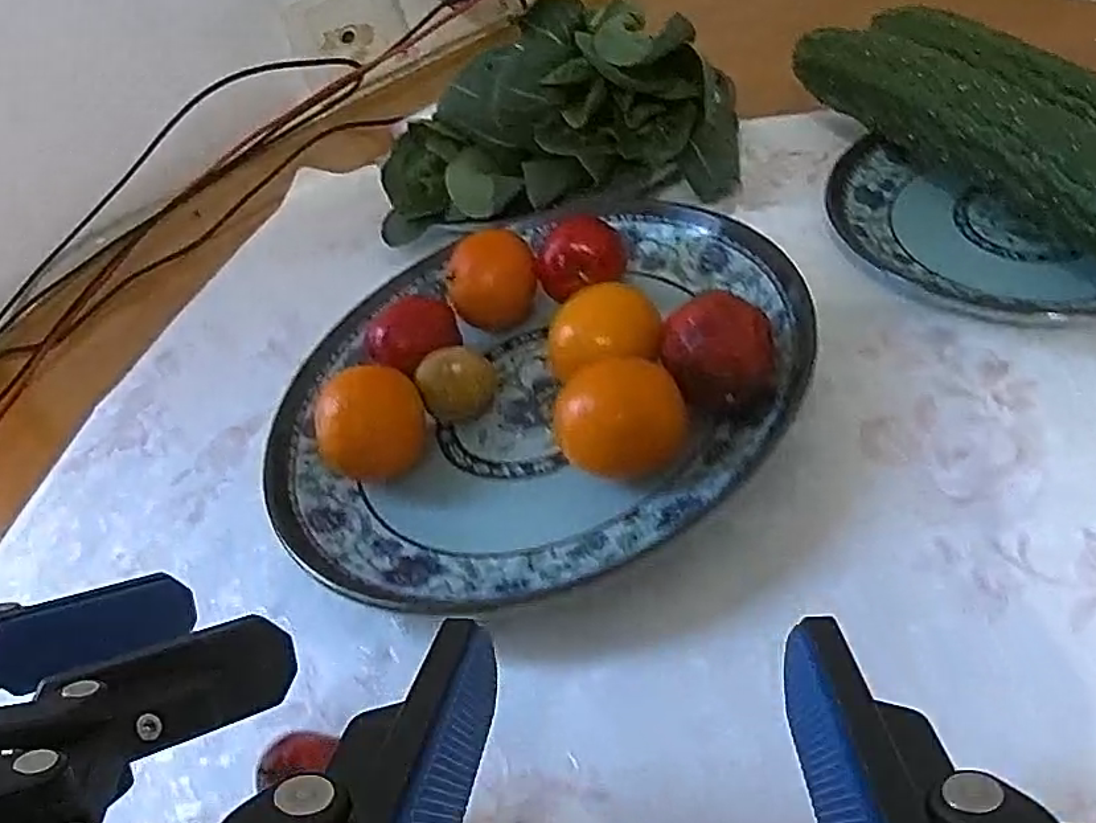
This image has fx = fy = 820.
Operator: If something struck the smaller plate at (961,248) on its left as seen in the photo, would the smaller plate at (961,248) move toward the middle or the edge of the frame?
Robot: the edge
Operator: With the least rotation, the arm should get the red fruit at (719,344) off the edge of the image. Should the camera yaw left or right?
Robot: left
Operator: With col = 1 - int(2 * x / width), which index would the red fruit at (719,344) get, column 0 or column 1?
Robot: column 0
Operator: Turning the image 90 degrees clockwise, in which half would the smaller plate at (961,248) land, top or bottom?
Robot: bottom
